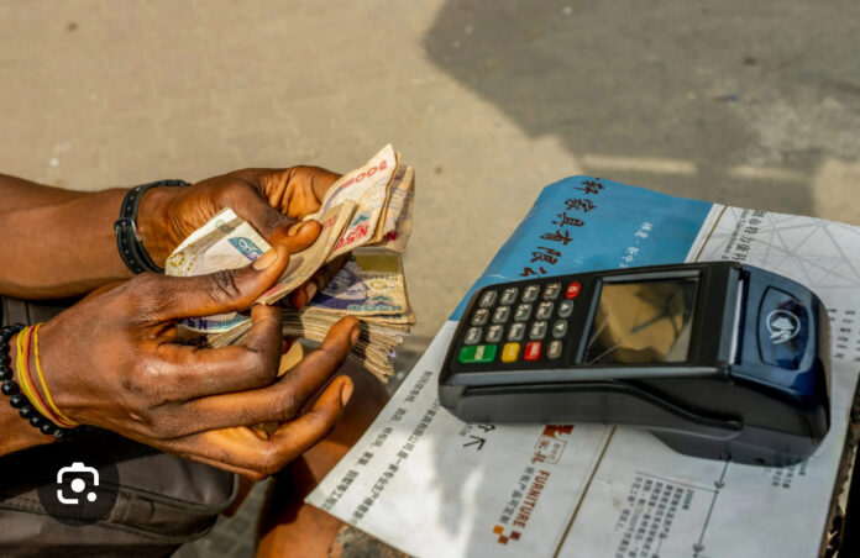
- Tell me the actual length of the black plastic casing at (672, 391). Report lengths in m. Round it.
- 0.18 m.
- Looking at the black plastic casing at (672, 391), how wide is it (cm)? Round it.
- Approximately 9 cm.
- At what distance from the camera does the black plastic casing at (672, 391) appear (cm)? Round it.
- That's 53 cm.
